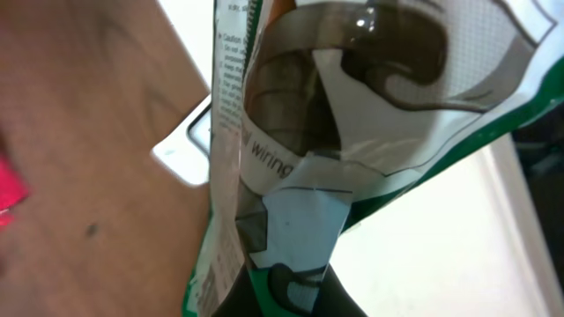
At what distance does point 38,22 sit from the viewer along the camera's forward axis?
1.134ft

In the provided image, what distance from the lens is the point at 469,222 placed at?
1.557 feet

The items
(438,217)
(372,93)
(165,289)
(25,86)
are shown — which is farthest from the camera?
(438,217)

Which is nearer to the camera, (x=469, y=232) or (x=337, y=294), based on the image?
(x=337, y=294)

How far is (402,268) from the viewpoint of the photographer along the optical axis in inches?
19.35

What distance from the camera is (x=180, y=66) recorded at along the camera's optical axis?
18.68 inches

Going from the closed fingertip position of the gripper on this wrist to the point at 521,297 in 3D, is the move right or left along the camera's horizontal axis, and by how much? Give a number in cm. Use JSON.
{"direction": "right", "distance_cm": 41.8}

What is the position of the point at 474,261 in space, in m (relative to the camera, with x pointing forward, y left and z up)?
(0.484, -0.334, -0.178)

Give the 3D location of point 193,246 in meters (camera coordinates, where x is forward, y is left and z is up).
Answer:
(0.436, 0.131, -0.136)

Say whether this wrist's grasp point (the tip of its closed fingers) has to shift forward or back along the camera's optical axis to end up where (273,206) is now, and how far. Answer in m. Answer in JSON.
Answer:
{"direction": "back", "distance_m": 0.031}

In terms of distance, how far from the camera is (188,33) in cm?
44.8

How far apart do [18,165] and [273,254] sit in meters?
0.376

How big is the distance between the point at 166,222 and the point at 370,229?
1.069ft

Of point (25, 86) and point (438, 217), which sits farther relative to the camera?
point (438, 217)

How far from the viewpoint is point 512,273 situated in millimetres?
485

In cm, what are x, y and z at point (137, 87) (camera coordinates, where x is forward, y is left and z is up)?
(41.9, 20.8, 10.3)

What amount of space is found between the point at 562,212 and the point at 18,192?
2.608 feet

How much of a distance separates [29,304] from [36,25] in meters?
0.318

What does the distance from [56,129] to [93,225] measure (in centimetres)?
12.5

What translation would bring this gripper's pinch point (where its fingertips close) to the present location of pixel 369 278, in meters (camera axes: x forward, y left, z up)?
(0.416, -0.162, -0.183)

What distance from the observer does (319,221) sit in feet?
0.205

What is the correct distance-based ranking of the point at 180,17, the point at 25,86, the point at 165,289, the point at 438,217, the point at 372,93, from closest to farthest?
the point at 372,93, the point at 25,86, the point at 165,289, the point at 180,17, the point at 438,217

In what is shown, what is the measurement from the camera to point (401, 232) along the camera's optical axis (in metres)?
0.480

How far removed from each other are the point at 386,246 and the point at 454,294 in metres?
0.148

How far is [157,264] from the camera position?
39.4 cm

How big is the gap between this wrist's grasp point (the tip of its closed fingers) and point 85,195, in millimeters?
348

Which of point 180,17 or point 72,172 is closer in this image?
point 72,172
